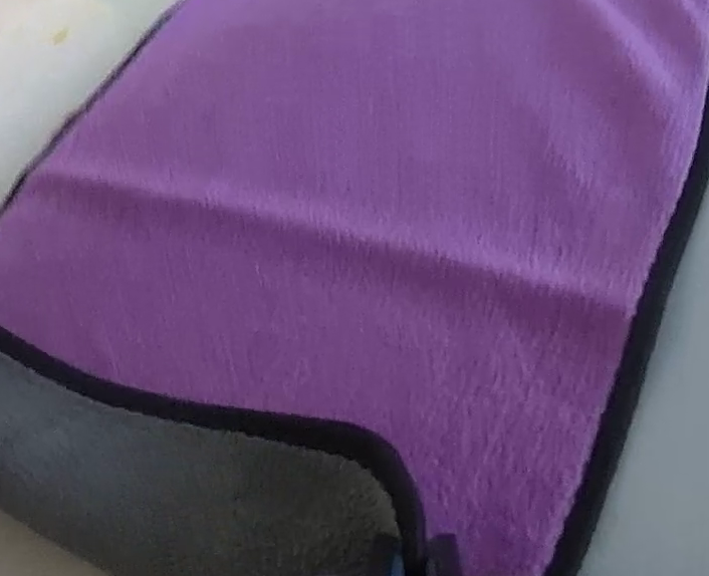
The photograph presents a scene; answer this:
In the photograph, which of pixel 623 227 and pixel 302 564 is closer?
pixel 302 564

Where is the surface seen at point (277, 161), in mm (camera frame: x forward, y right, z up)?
(292, -31, 50)

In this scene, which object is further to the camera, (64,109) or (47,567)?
(64,109)

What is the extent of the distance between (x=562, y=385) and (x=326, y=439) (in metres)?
0.075

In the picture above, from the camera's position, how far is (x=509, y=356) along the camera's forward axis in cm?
21.5

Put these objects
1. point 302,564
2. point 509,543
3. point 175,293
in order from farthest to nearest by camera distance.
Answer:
point 175,293
point 509,543
point 302,564

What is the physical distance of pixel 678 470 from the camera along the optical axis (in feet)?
0.607

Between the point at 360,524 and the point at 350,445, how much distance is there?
0.063ft

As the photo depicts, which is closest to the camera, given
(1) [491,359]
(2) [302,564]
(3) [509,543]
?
(2) [302,564]

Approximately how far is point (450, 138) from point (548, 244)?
0.208 feet

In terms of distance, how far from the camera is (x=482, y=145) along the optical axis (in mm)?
268

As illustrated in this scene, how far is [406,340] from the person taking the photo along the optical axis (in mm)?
228

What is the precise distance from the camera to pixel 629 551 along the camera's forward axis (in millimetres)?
176

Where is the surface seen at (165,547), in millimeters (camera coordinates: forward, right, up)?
(174, -48, -63)

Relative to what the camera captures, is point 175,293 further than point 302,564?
Yes

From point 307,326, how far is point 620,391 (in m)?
0.100

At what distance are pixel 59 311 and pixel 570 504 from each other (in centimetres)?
20.3

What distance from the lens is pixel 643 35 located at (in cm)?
28.5

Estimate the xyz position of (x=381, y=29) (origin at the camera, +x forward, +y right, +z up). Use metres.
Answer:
(0.329, 0.011, 0.119)

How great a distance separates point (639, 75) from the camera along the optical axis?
0.888 feet

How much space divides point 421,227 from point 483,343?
5.2 centimetres

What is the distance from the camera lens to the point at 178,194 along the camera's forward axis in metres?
0.297

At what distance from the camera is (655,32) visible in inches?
11.21
